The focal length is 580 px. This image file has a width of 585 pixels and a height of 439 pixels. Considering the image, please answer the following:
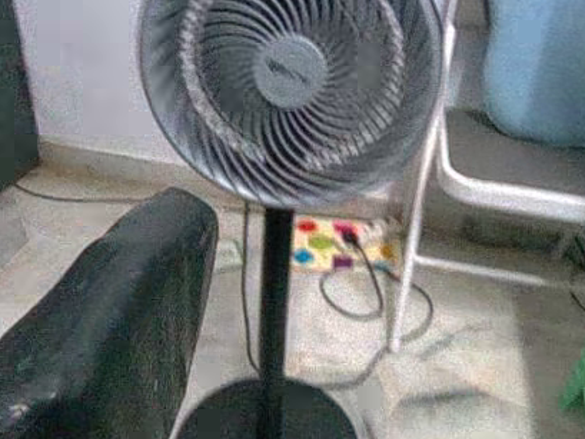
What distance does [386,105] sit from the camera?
1.647 ft

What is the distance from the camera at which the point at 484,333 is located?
1.157 meters

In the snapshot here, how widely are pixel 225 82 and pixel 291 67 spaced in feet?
0.200

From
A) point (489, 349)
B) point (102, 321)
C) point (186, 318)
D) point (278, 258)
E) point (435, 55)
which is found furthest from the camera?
point (489, 349)

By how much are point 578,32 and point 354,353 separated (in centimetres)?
71.7

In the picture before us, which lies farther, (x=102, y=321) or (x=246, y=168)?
(x=246, y=168)

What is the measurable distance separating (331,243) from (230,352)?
1.254 ft

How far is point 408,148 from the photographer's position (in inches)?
20.00

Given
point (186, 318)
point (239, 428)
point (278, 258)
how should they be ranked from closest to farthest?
point (186, 318) → point (278, 258) → point (239, 428)

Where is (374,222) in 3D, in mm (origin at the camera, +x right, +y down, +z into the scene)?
(200, 6, 1419)

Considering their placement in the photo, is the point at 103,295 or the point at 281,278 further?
the point at 281,278

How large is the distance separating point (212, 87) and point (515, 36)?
72.1cm

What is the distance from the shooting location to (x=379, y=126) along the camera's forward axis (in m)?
0.509

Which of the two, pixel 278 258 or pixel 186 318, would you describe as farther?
pixel 278 258

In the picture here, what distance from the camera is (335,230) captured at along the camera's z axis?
1.401 meters

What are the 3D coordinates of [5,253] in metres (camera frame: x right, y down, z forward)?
(-0.587, 0.069, 1.283)

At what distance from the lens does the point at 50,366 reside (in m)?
0.061

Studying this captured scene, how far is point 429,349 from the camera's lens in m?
1.120

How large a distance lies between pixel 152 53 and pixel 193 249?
0.446 meters

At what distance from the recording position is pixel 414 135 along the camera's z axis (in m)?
0.503

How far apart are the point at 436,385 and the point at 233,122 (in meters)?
0.723

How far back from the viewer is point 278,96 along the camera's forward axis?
1.643ft

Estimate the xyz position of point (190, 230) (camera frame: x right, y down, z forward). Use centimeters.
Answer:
(-1.5, 0.2, 8.7)
